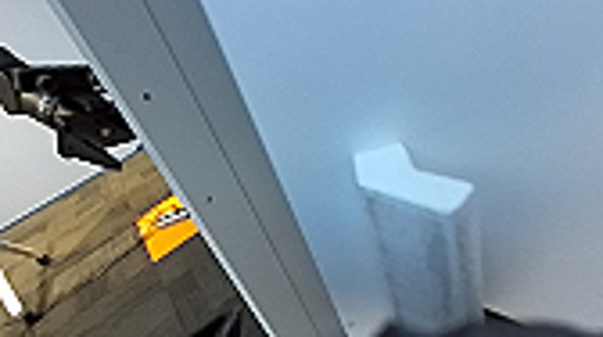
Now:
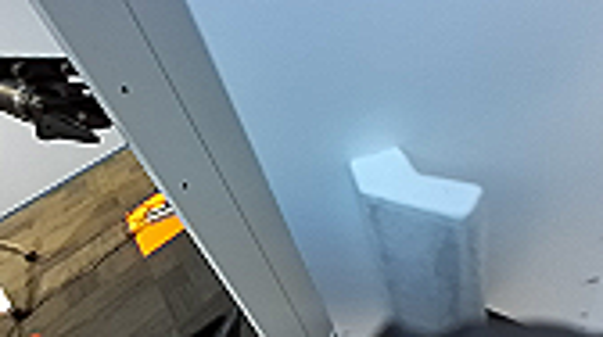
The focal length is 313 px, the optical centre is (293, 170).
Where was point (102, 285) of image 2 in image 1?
[112, 289]
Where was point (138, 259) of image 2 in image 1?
[147, 265]
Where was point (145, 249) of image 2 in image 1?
[155, 254]
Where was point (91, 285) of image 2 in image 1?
[101, 289]
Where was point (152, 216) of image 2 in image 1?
[163, 220]
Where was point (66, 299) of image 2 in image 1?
[77, 303]
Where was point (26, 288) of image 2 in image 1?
[38, 292]
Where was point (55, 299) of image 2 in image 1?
[66, 303]
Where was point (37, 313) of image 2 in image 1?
[48, 317]
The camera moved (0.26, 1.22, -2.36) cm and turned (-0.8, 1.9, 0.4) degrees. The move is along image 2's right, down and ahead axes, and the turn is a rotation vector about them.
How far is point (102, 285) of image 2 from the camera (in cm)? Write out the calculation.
Match in image 1: (112, 289)
Lens distortion: small
Without the rotation = (112, 289) rotated by (0.8, -1.9, -0.4) degrees = (100, 288)
Parallax in y = 288 - 285 = 3 px, too small to triangulate
Depth ≈ 174.6 cm
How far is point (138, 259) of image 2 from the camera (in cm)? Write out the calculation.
Match in image 1: (147, 265)
Lens distortion: small
Without the rotation = (147, 265) rotated by (0.8, -1.9, -0.4) degrees = (135, 263)
Parallax in y = 263 - 259 = 4 px, too small to triangulate
Depth ≈ 181.8 cm
